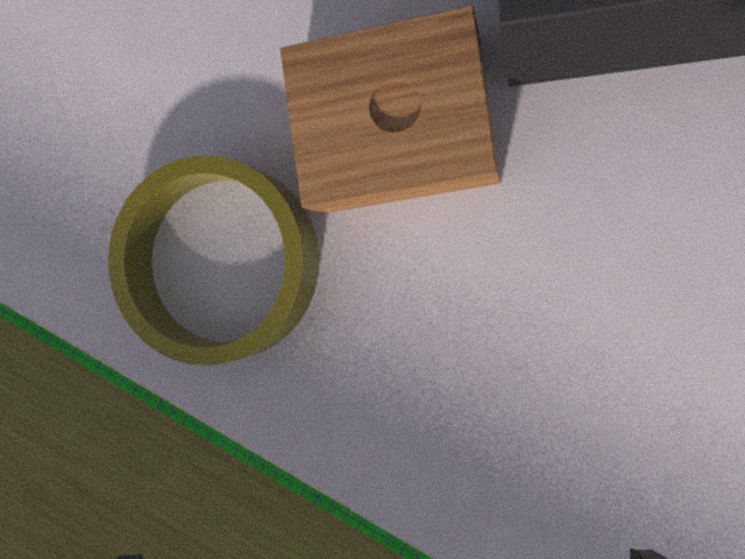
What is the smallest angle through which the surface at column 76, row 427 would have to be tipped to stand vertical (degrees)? 0 degrees
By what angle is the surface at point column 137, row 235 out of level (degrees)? 90 degrees
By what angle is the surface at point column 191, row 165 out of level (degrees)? 0 degrees
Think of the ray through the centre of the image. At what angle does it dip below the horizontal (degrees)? 77 degrees
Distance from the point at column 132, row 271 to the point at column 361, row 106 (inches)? 5.1 in
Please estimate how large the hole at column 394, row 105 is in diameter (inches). 0.8 in
